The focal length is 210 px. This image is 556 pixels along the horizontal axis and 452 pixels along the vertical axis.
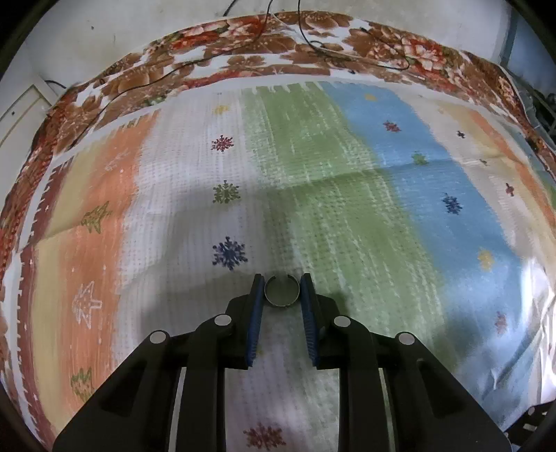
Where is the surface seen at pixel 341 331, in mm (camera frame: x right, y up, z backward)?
(23, -39, -72)

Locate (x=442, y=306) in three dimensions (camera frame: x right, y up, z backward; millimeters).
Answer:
(109, -52, -107)

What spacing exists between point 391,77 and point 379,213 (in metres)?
0.36

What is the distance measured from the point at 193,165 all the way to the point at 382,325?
0.19 metres

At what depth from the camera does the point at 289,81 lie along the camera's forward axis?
0.25 metres

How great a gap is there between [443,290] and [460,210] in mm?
84

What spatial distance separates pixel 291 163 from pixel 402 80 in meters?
0.36

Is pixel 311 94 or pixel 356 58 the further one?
pixel 356 58

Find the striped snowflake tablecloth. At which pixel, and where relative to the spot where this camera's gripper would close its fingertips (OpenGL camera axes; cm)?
[348, 195], offset (5.0, 6.0, -2.2)

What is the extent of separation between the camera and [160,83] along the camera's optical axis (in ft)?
0.96

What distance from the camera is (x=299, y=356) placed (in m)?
0.10

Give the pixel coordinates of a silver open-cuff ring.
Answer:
[282,291]

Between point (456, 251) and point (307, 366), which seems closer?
point (307, 366)

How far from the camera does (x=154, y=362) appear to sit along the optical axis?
0.170ft

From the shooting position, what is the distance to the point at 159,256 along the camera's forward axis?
13.0 cm

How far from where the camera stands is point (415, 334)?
10.2 cm

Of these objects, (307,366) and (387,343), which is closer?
(387,343)

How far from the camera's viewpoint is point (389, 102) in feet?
0.77

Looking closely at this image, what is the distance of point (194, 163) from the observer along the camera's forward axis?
0.17 metres
